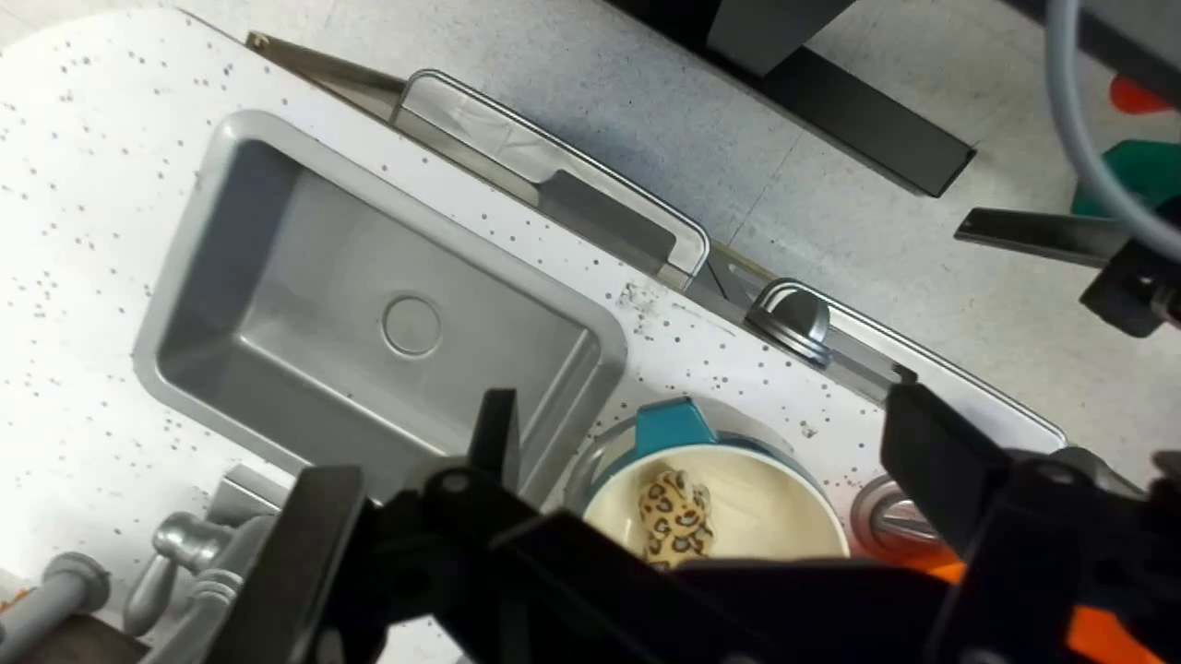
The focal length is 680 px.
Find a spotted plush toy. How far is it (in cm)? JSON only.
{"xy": [674, 499], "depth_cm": 34.7}
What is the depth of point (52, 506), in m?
0.454
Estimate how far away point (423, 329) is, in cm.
45.9
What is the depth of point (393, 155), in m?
0.366
